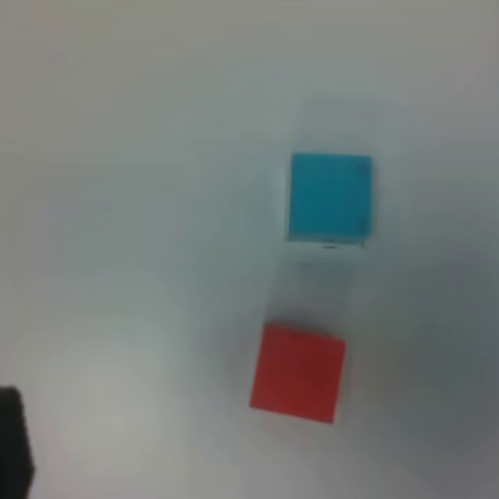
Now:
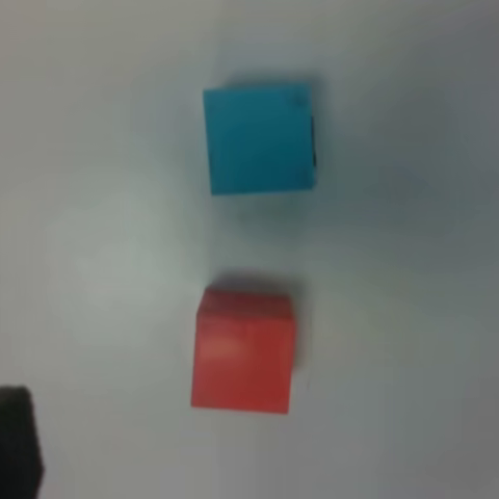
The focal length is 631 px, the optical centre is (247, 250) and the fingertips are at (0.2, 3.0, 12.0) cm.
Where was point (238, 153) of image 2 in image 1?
[313, 202]
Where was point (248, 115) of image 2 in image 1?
[323, 175]
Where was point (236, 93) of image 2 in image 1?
[315, 157]
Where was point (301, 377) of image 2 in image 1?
[346, 403]
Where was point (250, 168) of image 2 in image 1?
[321, 214]
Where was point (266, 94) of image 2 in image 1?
[338, 160]
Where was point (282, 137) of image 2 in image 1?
[348, 194]
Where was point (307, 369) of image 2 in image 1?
[351, 396]
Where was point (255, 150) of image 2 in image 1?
[326, 201]
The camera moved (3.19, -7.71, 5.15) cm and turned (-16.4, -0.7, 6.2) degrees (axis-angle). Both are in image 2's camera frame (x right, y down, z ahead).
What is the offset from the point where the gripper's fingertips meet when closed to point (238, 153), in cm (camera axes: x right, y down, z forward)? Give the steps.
In image 1: (313, 202)
Lens distortion: small
With the camera's turn undone = (313, 202) rotated by (16.4, 0.7, -6.2) degrees = (309, 3)
Shift in y = 3 - 153 = -150 px
Pixels from centre = 3 - 250 = -247 px
Depth = (focal length * move down - pixels from centre * move ahead) / shift = (631 * (-7.71) - (-247) * 5.15) / (-150) = (-4865.01 - (-1272.05)) / (-150) = -3592.96 / (-150) = 24.0 cm
Right of the camera = (x - centre x) * depth / focal length = (238 - 247) * 24.0 / 631 = -0.3 cm
Down from the camera = (y - centre y) * depth / focal length = (153 - 250) * 24.0 / 631 = -3.7 cm
Offset = (right, down, depth) - fingertips = (-0.3, -3.7, 24.0) - (0.2, 3.0, 12.0) = (-0.5, -6.7, 12.0) cm
Would closing now pinch that exact spot? no
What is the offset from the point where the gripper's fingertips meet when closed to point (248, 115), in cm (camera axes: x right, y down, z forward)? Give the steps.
In image 1: (323, 175)
Lens distortion: small
With the camera's turn undone = (323, 175) rotated by (16.4, 0.7, -6.2) degrees = (318, -29)
Shift in y = -29 - 115 = -144 px
Pixels from centre = -29 - 250 = -279 px
Depth = (focal length * move down - pixels from centre * move ahead) / shift = (631 * (-7.71) - (-279) * 5.15) / (-144) = (-4865.01 - (-1436.85)) / (-144) = -3428.16 / (-144) = 23.8 cm
Right of the camera = (x - centre x) * depth / focal length = (248 - 247) * 23.8 / 631 = 0.0 cm
Down from the camera = (y - centre y) * depth / focal length = (115 - 250) * 23.8 / 631 = -5.1 cm
Offset = (right, down, depth) - fingertips = (0.0, -5.1, 23.8) - (0.2, 3.0, 12.0) = (-0.2, -8.1, 11.8) cm
Would closing now pinch that exact spot? no
